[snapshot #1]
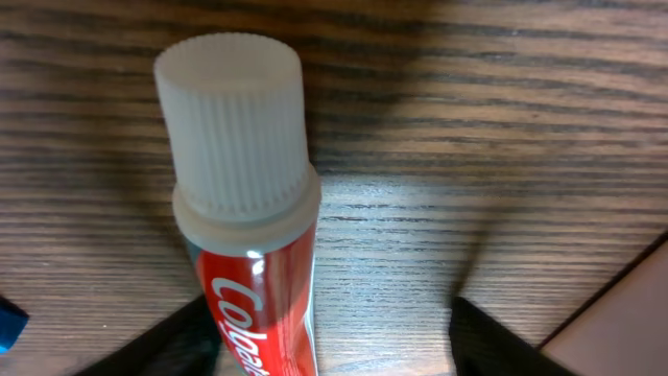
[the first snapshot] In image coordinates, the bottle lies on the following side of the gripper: left.
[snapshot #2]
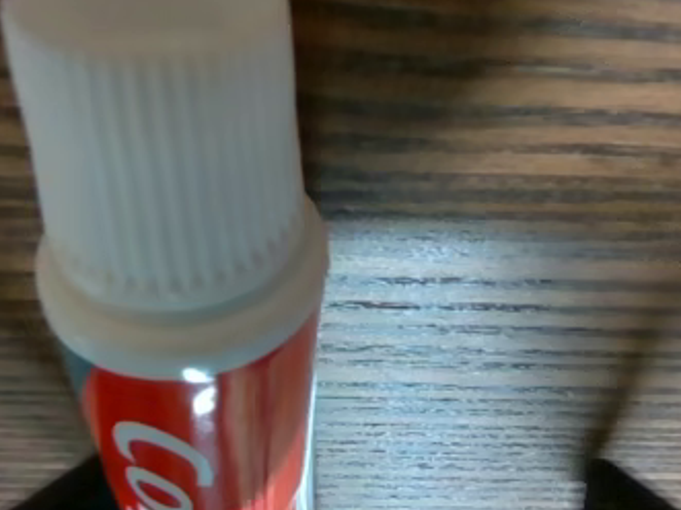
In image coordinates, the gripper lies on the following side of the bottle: right.
